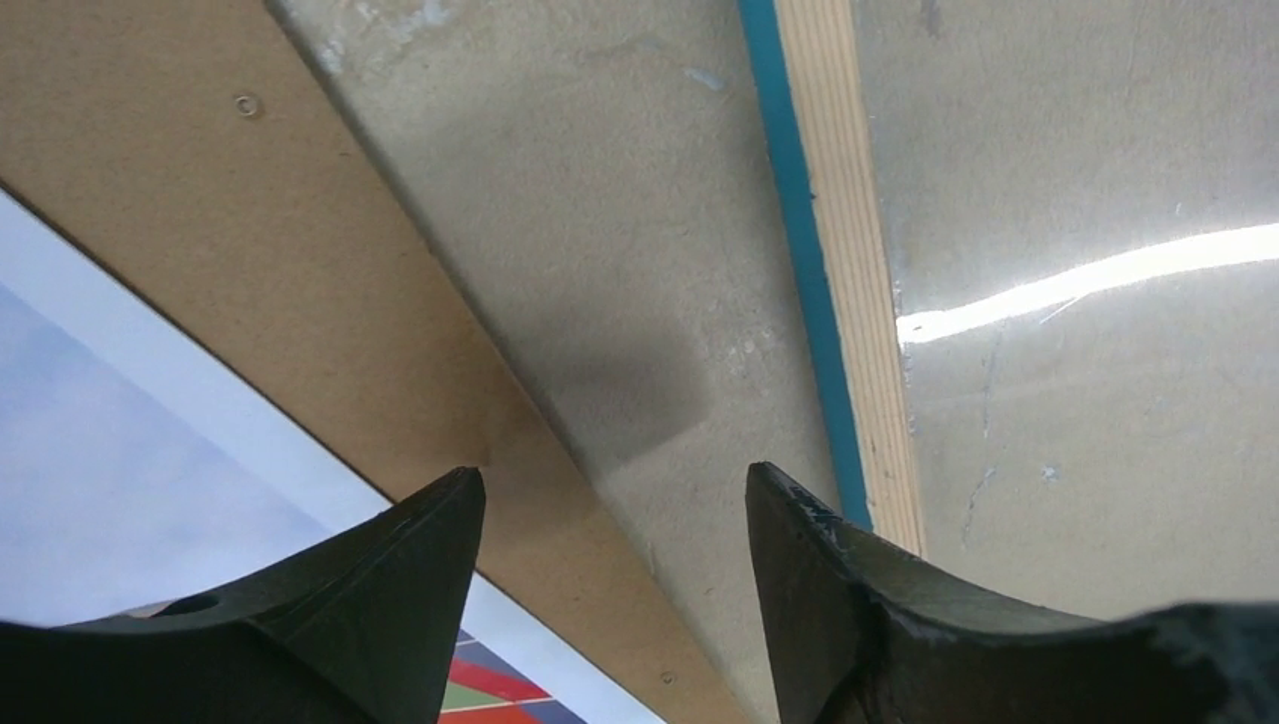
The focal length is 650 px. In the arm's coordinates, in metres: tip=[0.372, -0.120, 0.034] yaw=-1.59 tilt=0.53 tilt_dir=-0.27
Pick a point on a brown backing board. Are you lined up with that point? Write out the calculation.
Brown backing board: at (233, 210)
Where the gripper would land: (607, 441)
Error right in the image ≈ -0.076 m
Error up in the image ≈ 0.059 m
Image right, in the arm's axes = (cos(yaw), sin(yaw)) = (cos(-1.59), sin(-1.59)) = (-0.019, -1.000)
Image up, in the arm's axes = (-sin(yaw), cos(yaw)) = (1.000, -0.019)
Move = error right * image right + error up * image up = -0.076 * (-0.019, -1.000) + 0.059 * (1.000, -0.019) = (0.060, 0.075) m
Goal = tip + move = (0.372, -0.120) + (0.060, 0.075) = (0.432, -0.045) m
Distance to move = sqrt(0.060^2 + 0.075^2) = 0.096 m
Lined up (within 0.02 m)? 0.096 >= 0.02, so no
